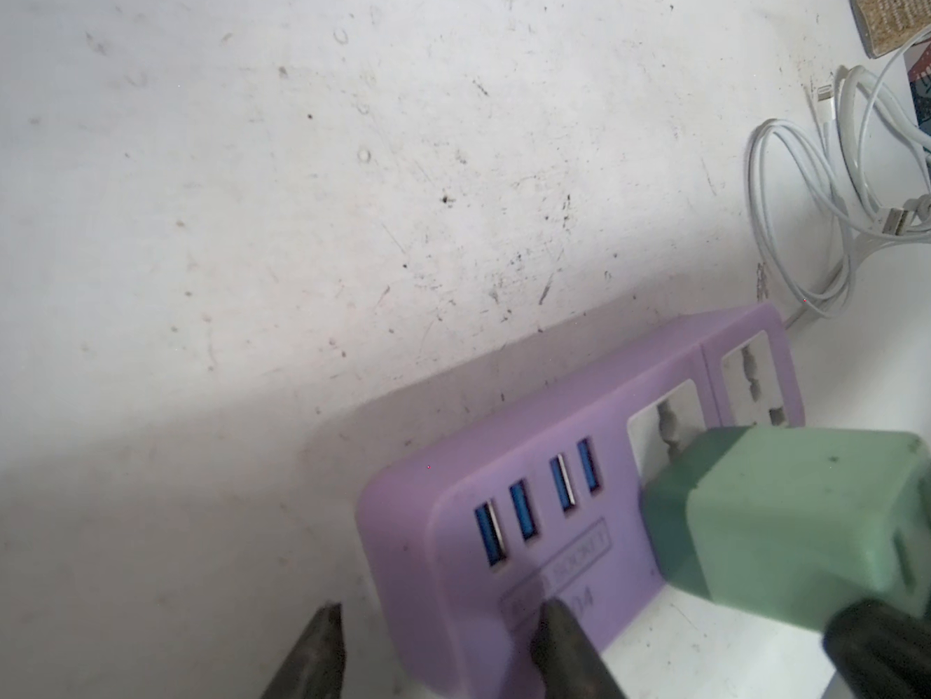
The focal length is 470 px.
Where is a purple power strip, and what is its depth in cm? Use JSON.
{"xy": [499, 521], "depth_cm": 9.3}
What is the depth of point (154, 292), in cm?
9.1
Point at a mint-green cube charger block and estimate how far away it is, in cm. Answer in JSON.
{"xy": [794, 519], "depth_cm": 8.9}
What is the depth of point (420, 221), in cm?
12.6
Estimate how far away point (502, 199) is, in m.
0.142
